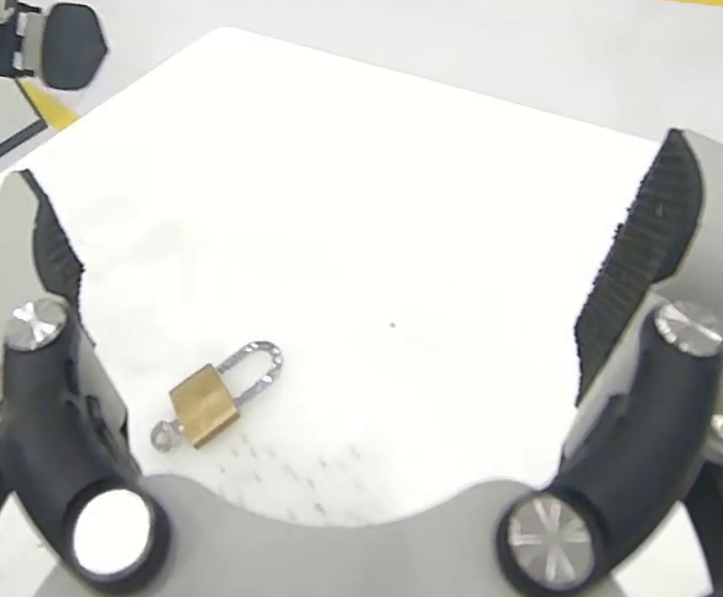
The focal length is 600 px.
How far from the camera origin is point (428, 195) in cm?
48.0

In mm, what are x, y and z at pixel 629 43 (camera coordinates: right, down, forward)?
(863, -780, 1770)

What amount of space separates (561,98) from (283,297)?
153.2cm

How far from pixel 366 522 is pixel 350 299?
14.6cm

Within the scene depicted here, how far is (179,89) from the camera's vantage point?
708mm

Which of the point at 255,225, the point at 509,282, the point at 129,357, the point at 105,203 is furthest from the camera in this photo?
the point at 105,203

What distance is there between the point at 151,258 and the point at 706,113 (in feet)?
5.081

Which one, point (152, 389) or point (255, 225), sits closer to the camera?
point (152, 389)

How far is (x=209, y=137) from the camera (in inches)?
24.38

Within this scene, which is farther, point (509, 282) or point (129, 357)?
point (129, 357)

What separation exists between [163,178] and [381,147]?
23.2 centimetres

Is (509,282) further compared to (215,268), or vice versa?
(215,268)

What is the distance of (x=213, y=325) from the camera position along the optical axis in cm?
45.4

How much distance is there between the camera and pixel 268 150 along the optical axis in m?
0.575

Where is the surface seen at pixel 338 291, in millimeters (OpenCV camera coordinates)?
(-13, -6, 444)

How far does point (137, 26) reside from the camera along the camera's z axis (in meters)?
2.933

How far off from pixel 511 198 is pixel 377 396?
0.184 metres

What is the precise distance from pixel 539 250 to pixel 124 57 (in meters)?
2.872

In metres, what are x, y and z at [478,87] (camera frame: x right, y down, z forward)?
(0.399, -0.662, 1.826)

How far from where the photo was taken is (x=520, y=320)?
393mm

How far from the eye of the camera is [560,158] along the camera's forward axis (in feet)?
1.534

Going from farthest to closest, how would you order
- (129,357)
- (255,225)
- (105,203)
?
(105,203), (255,225), (129,357)

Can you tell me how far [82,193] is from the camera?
61.8cm
